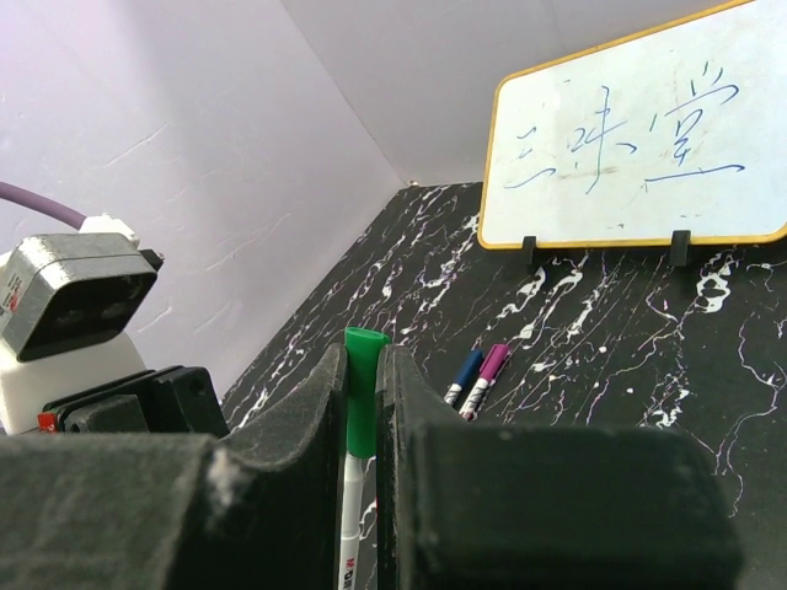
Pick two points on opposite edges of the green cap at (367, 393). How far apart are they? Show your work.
True span ≈ 4.1 cm
Edge pixels: (367, 330), (367, 457)
Span in the image = 457 − 330 = 127 px
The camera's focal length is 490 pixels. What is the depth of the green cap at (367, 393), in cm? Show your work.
Depth = focal length × true span / span in the image = 490 × 4.1 / 127 = 15.8 cm
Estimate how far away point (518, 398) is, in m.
0.425
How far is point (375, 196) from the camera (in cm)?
88.9
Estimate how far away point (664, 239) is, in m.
0.417
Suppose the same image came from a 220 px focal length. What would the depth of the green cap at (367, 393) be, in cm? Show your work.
Depth = focal length × true span / span in the image = 220 × 4.1 / 127 = 7.1 cm
